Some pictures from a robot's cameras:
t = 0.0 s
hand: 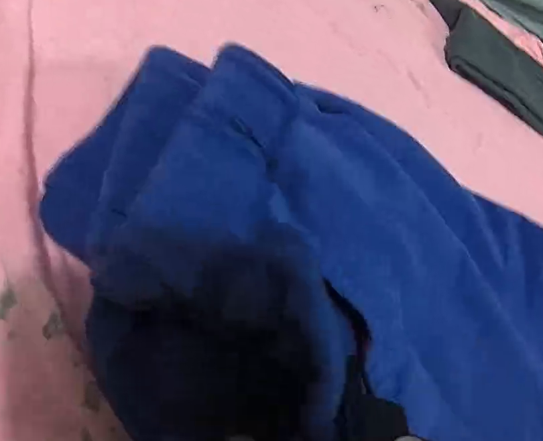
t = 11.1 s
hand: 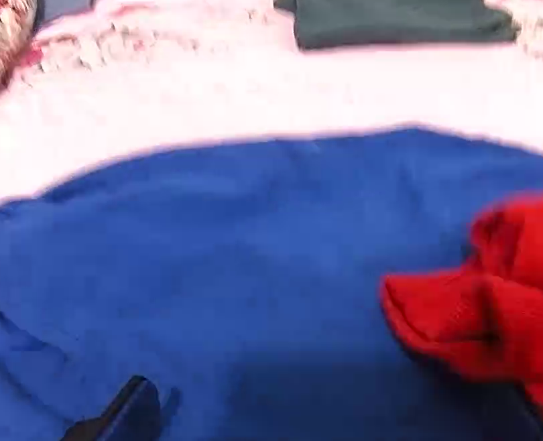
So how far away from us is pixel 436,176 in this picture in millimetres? I'd estimate 199 mm.
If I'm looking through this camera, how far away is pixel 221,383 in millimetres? Approximately 125 mm.
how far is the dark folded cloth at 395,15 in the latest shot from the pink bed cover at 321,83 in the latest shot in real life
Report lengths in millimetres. Around 166 mm.
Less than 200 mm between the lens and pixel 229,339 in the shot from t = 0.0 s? yes
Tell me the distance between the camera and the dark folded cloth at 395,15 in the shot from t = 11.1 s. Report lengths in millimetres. It's about 405 mm away.
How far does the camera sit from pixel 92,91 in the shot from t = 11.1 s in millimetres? Approximately 377 mm.
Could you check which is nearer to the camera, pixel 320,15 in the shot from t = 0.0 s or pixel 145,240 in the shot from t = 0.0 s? Looks like pixel 145,240 in the shot from t = 0.0 s.
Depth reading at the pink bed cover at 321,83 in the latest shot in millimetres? It's 331 mm away.
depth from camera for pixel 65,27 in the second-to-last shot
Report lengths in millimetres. Roughly 195 mm.
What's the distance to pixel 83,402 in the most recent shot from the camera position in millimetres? Roughly 118 mm.
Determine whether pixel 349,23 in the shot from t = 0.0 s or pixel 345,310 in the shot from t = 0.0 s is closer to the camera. Pixel 345,310 in the shot from t = 0.0 s, I think.
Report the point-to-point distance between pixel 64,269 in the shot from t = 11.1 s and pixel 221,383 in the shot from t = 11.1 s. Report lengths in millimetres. I'd say 80 mm.
